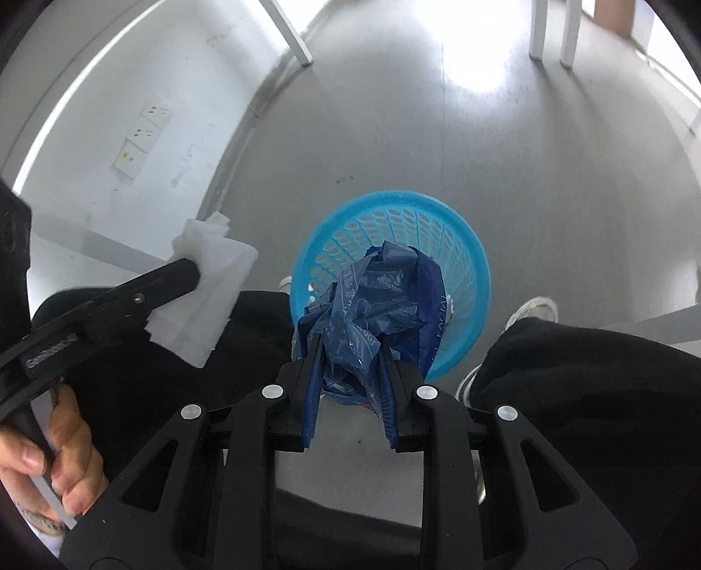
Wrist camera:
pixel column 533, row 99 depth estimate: 56 cm
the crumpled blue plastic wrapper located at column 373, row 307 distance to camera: 12 cm
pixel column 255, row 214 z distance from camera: 77 cm
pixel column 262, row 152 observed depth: 84 cm
